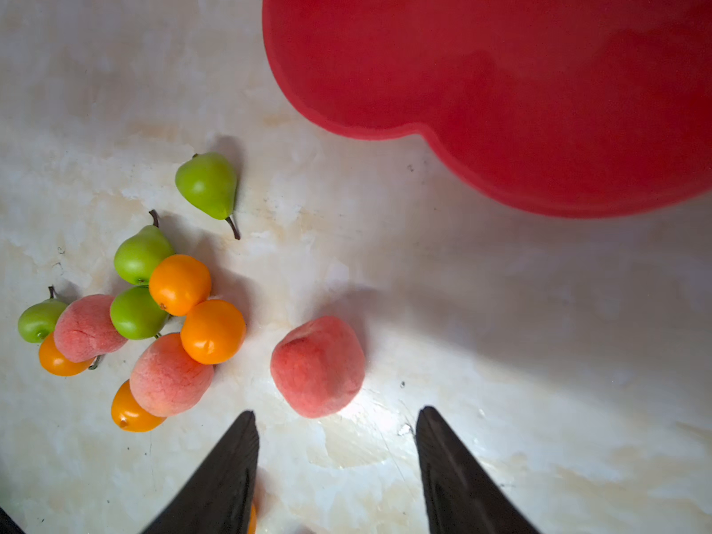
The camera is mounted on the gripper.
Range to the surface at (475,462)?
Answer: I'd say 7.3 cm.
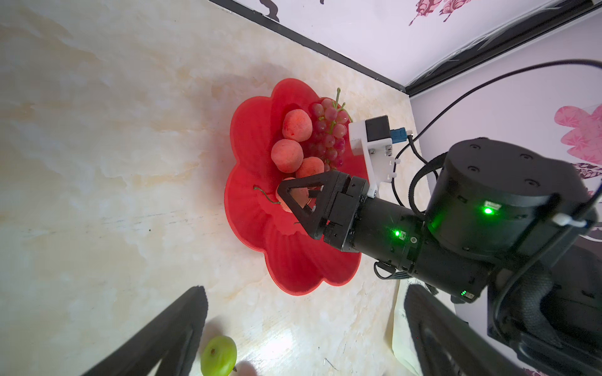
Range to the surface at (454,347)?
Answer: I'd say 6.4 cm.
